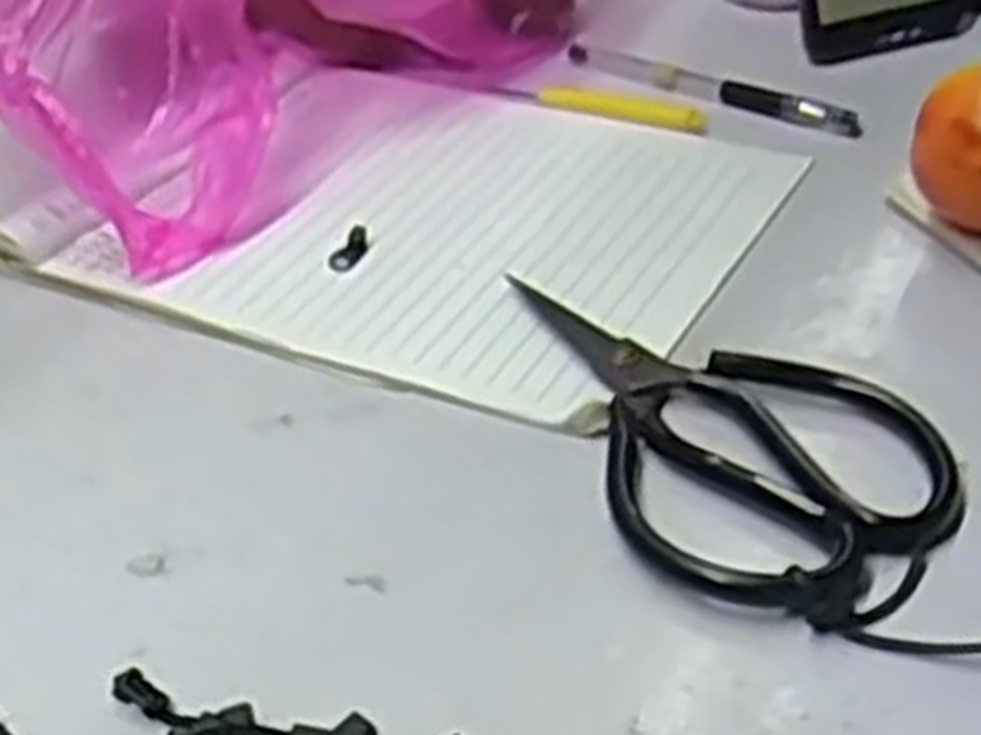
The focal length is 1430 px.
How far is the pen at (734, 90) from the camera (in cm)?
62.5
